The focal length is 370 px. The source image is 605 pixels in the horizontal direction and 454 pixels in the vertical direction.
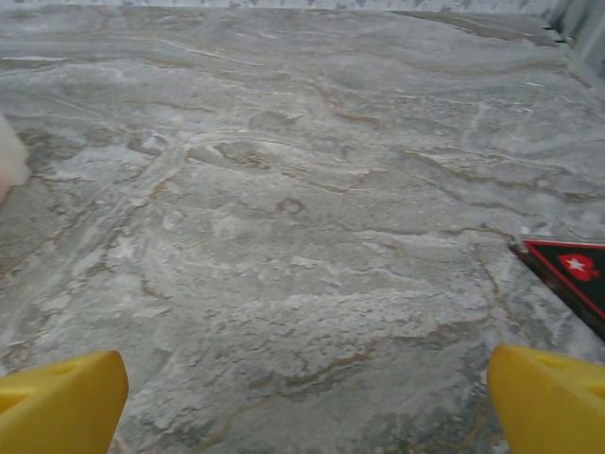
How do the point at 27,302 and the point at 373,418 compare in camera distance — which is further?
the point at 27,302

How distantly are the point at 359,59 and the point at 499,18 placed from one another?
6.73 inches

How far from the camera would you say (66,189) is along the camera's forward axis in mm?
205

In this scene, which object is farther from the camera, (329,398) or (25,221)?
(25,221)

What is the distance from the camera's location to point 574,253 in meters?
0.174

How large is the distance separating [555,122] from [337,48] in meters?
0.177

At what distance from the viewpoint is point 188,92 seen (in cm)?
26.9

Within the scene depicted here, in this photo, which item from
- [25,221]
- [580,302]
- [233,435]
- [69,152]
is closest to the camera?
[233,435]

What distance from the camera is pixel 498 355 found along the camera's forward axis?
0.295 ft

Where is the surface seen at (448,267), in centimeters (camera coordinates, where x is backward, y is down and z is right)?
(-17.8, 1.9, 7.0)

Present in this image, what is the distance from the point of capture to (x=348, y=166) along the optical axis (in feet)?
0.725

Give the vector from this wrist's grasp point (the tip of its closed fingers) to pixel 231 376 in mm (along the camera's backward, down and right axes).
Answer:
(-51, 23, -30)

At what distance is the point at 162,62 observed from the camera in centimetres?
29.4

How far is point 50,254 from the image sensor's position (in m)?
0.178

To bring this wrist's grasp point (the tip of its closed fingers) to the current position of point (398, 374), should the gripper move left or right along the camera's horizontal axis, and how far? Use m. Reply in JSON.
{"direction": "right", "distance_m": 0.036}

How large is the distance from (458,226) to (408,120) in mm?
93

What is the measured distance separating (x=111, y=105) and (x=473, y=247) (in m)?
0.251

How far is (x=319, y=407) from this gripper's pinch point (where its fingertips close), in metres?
0.055

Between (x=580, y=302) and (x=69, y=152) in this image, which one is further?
(x=69, y=152)

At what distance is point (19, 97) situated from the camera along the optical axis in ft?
0.855

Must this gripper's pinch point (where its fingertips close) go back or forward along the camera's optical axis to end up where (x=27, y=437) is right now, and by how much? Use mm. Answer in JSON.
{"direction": "back", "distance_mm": 30}

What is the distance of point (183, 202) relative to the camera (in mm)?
201

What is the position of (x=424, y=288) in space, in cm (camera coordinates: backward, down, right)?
(-17.0, 2.8, 5.6)

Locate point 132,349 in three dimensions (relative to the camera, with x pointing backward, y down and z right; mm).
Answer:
(-150, 50, -70)

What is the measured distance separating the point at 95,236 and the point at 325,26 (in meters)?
0.276

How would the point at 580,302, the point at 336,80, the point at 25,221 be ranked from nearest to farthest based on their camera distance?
the point at 580,302, the point at 25,221, the point at 336,80

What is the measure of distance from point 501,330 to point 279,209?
120 millimetres
